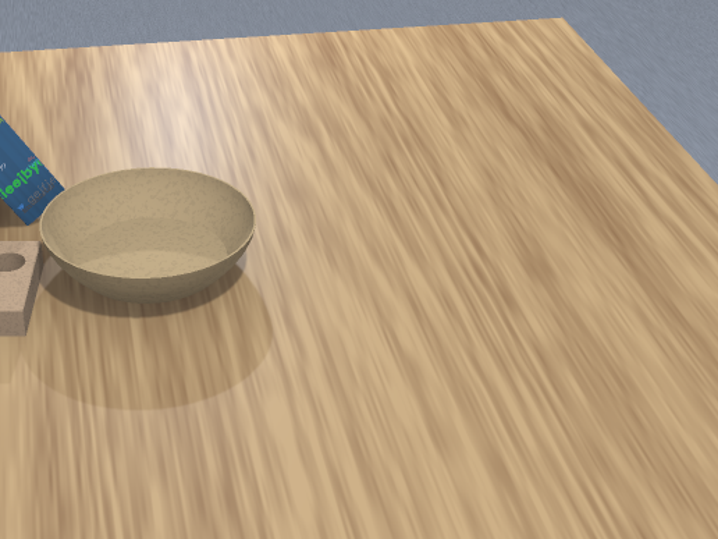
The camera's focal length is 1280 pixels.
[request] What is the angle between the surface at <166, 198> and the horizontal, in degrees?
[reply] 54 deg
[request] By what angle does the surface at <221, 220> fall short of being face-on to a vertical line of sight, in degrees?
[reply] 51 deg
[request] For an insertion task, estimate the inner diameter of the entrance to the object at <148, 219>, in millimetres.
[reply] 110 millimeters
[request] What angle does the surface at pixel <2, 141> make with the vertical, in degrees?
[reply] 0 deg
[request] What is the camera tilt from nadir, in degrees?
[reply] 57 deg
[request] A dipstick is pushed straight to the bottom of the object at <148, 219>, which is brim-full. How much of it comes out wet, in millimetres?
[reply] 23 millimeters
